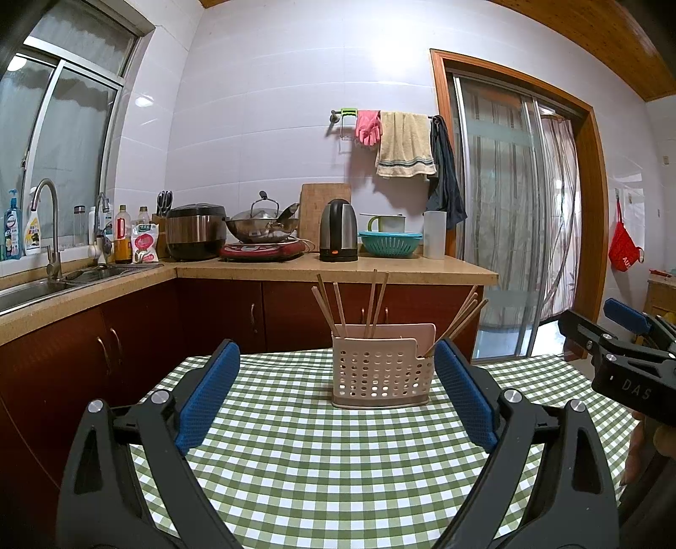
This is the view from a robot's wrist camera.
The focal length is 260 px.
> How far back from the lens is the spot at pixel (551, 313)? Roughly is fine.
Approx. 158 cm
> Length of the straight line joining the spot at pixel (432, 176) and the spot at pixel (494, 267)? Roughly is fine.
Approx. 85 cm
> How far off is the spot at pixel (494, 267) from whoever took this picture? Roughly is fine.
Approx. 156 cm
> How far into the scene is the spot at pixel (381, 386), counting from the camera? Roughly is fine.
Approx. 42 cm
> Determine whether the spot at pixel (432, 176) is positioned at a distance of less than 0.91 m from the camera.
No
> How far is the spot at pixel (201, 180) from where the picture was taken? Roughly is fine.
Approx. 135 cm
